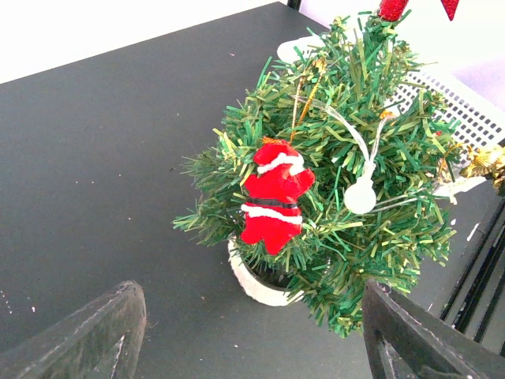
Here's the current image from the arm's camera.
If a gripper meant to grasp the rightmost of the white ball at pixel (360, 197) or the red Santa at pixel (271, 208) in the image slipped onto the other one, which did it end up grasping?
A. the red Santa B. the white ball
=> A.
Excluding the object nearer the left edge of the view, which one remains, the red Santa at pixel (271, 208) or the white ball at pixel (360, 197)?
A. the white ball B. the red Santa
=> A.
